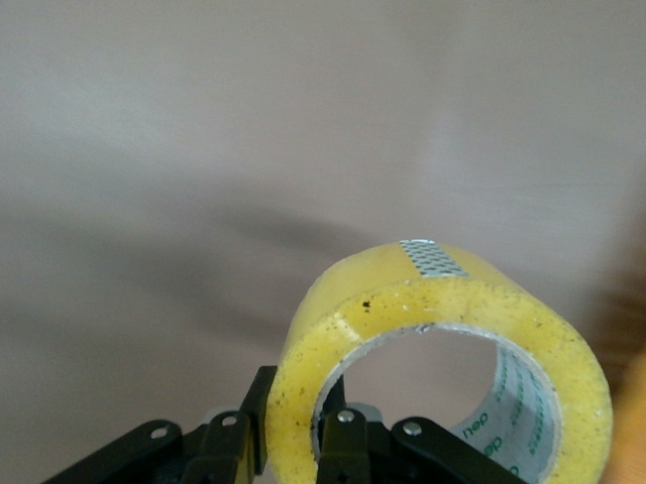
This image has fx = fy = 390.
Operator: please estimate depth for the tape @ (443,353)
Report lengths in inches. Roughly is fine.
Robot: 13
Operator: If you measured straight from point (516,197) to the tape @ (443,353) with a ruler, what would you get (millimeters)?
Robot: 143
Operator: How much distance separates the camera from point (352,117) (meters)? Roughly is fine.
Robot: 0.32
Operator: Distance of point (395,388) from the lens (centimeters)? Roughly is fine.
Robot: 34
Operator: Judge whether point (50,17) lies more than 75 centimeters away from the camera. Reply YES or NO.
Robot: NO.
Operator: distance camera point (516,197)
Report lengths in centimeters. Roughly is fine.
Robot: 32
